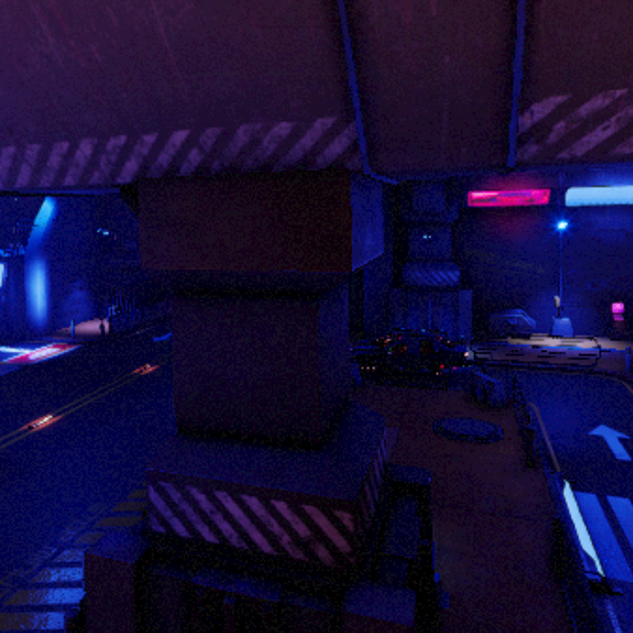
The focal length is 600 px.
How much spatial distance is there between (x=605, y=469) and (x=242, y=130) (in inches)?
625

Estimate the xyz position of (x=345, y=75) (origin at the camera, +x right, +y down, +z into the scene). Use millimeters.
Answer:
(265, -2361, 5706)

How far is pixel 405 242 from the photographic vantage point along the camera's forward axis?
3511 centimetres

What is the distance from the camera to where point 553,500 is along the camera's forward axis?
16.0m

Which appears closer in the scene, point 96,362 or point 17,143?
point 17,143

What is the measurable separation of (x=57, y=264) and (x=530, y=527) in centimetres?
2975

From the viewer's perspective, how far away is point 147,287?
39451 mm

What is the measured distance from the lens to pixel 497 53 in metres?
5.37

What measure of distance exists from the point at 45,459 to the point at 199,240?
13.2 m

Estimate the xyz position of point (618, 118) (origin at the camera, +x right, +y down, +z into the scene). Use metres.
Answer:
(2.70, -1.85, 5.81)

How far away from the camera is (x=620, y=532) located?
1512cm

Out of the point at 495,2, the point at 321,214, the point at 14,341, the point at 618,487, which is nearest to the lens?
the point at 495,2

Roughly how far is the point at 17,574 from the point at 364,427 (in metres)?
8.11

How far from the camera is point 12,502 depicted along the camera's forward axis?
1483 centimetres

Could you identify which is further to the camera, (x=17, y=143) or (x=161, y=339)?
(x=161, y=339)

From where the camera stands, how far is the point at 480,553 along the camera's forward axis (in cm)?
1357

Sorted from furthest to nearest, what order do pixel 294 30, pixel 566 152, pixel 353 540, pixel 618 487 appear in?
pixel 618 487 > pixel 353 540 > pixel 566 152 > pixel 294 30

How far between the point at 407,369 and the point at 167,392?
10.1 meters

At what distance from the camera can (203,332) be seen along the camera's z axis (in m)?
7.86

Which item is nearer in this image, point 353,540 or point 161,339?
point 353,540

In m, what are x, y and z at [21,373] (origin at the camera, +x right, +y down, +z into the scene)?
(-13.67, 2.62, 26.40)

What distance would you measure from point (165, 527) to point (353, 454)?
261cm

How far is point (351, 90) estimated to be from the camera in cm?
577
